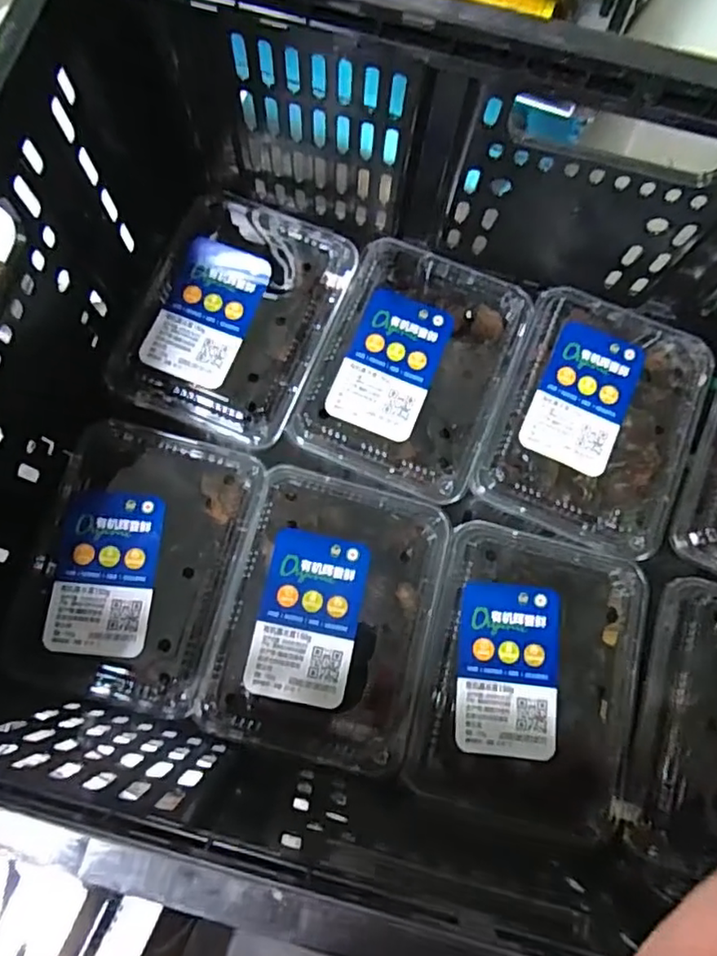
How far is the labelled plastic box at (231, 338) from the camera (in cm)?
43.6
